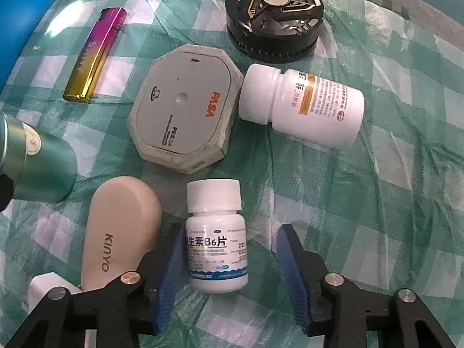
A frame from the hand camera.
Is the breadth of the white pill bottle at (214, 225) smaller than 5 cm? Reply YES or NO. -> YES
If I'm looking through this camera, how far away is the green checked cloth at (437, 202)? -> 11.8 cm
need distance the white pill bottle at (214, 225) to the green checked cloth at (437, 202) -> 13.5 cm
